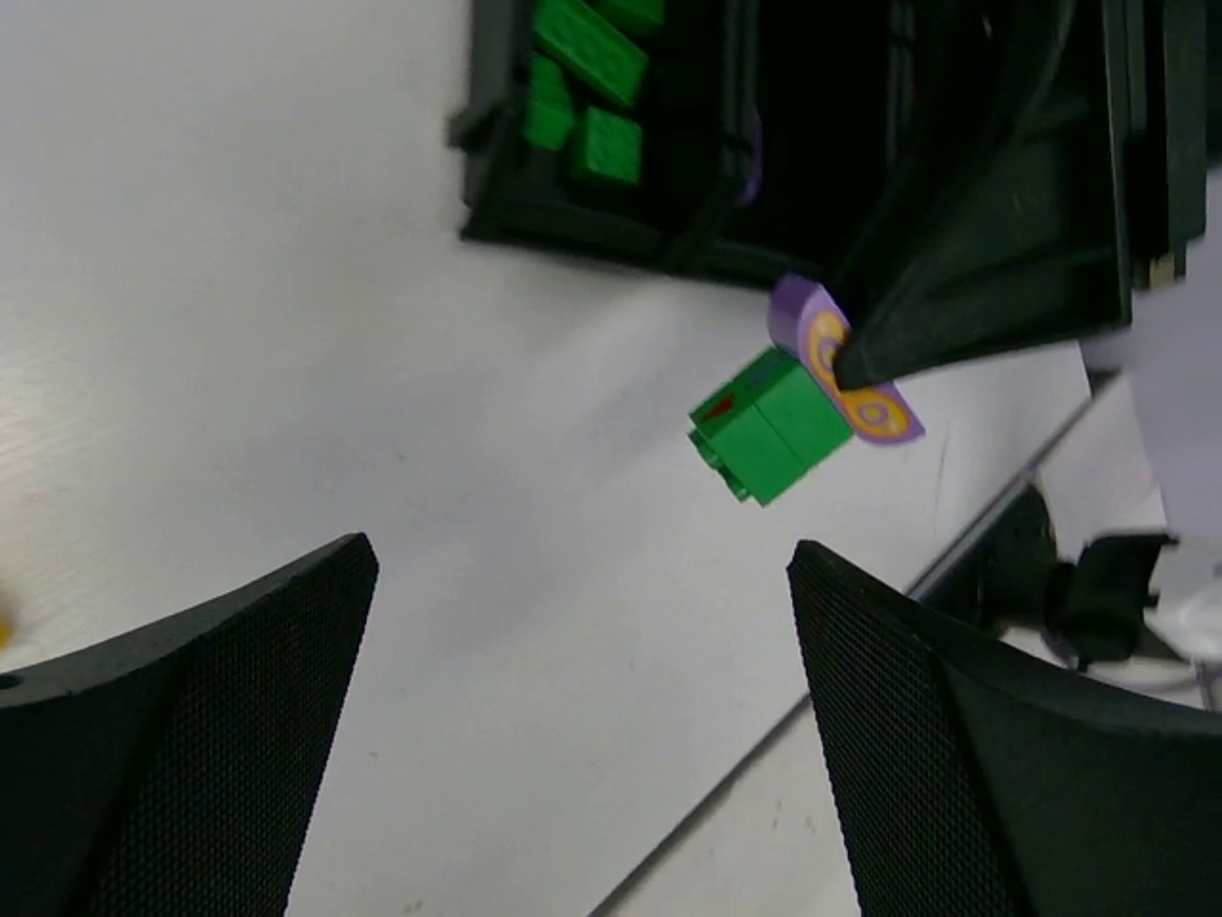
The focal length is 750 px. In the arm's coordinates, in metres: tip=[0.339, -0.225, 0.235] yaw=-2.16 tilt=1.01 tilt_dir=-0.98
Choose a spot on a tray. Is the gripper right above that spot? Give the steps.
Tray: pixel (501, 182)
Where the gripper would land: (338, 506)
Offset right in the image ~ 0.052 m
Offset up in the image ~ 0.143 m
Image right, in the arm's axes = (cos(yaw), sin(yaw)) = (cos(-2.16), sin(-2.16)) = (-0.556, -0.831)
Image up, in the arm's axes = (-sin(yaw), cos(yaw)) = (0.831, -0.556)
Move = offset right * image right + offset up * image up = 0.052 * (-0.556, -0.831) + 0.143 * (0.831, -0.556) = (0.090, -0.123) m
New position = tip + move = (0.339, -0.225) + (0.090, -0.123) = (0.429, -0.348) m
Length of the move = sqrt(0.090**2 + (-0.123)**2) = 0.152 m
Lined up (within 0.02 m)? 0.152 >= 0.02, so no
